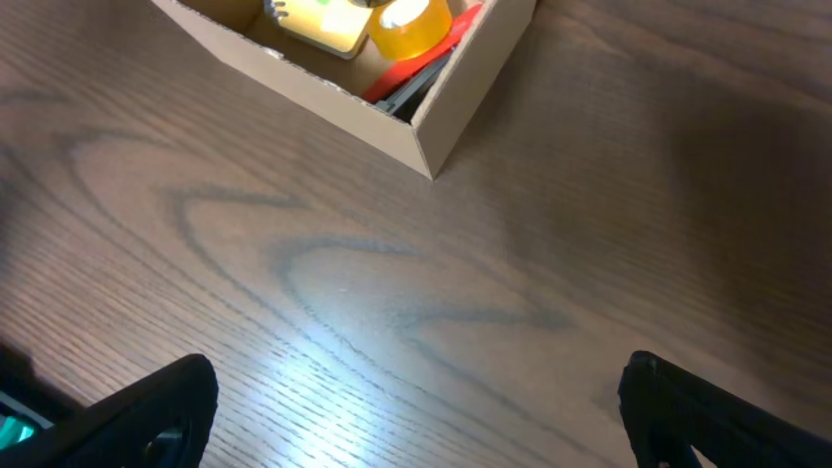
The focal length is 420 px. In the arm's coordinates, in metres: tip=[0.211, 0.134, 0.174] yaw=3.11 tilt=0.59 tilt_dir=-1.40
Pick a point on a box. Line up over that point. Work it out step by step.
Box: pixel (330, 90)
Spot straight below the gripper: (450, 327)
Error right in the image ≈ -0.052 m
Error up in the image ≈ 0.117 m
Image right, in the arm's axes = (cos(yaw), sin(yaw)) = (cos(3.11), sin(3.11)) = (-1.000, 0.032)
Image up, in the arm's axes = (-sin(yaw), cos(yaw)) = (-0.032, -1.000)
Move = error right * image right + error up * image up = -0.052 * (-1.000, 0.032) + 0.117 * (-0.032, -1.000) = (0.048, -0.119) m
New position = tip + move = (0.211, 0.134) + (0.048, -0.119) = (0.259, 0.015) m
Distance to move = sqrt(0.048^2 + (-0.119)^2) = 0.128 m
Lined up to begin with (within 0.02 m)? 0.128 >= 0.02, so no
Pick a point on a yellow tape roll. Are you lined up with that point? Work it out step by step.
Yellow tape roll: pixel (411, 21)
Spot straight below the gripper: (450, 327)
Error right in the image ≈ -0.020 m
Error up in the image ≈ 0.186 m
Image right, in the arm's axes = (cos(yaw), sin(yaw)) = (cos(3.11), sin(3.11)) = (-1.000, 0.032)
Image up, in the arm's axes = (-sin(yaw), cos(yaw)) = (-0.032, -1.000)
Move = error right * image right + error up * image up = -0.020 * (-1.000, 0.032) + 0.186 * (-0.032, -1.000) = (0.014, -0.187) m
New position = tip + move = (0.211, 0.134) + (0.014, -0.187) = (0.225, -0.053) m
Distance to move = sqrt(0.014^2 + (-0.187)^2) = 0.188 m
Lined up (within 0.02 m)? 0.188 >= 0.02, so no
